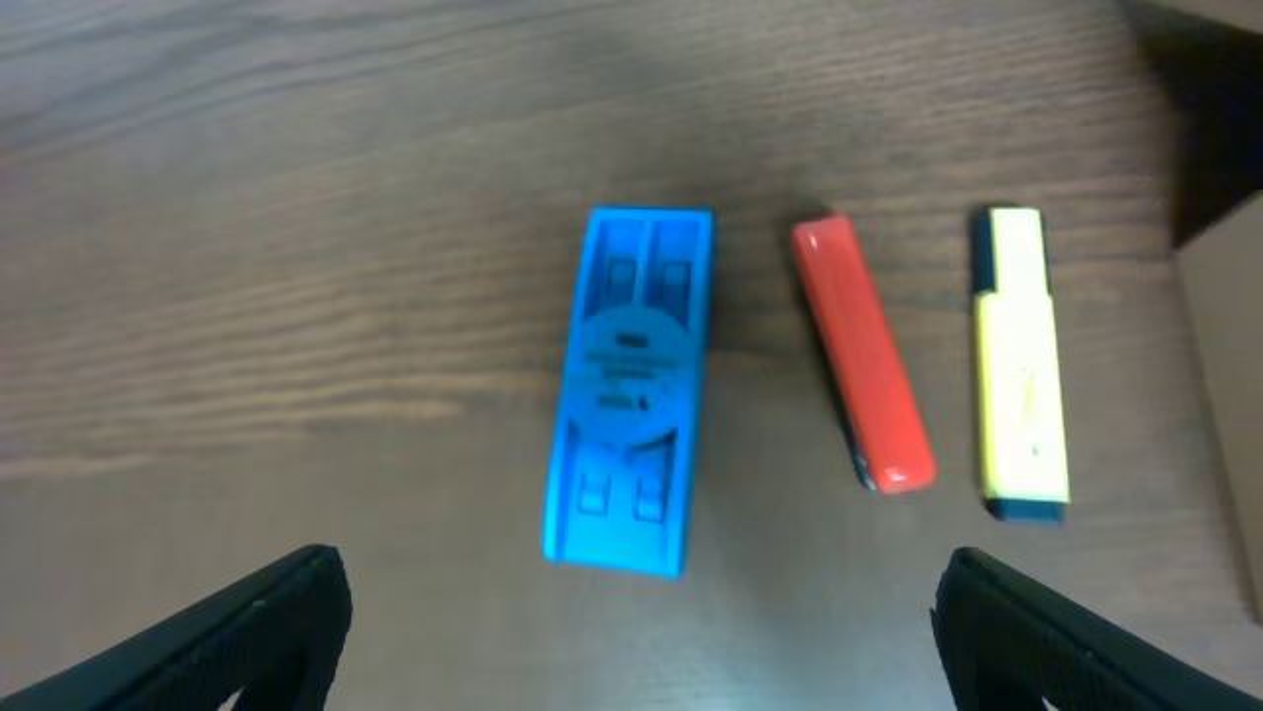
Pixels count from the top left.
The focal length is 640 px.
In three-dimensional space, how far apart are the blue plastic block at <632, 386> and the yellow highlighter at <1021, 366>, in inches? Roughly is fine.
Approximately 6 in.
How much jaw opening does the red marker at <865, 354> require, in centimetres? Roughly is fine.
That'd be about 2 cm.
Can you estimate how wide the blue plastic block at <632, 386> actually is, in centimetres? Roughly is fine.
Roughly 5 cm.
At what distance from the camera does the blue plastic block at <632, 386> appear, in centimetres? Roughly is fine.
Close to 24 cm.
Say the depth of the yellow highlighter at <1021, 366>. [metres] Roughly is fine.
That's 0.23 m.
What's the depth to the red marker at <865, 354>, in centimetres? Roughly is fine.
I'd say 22 cm.
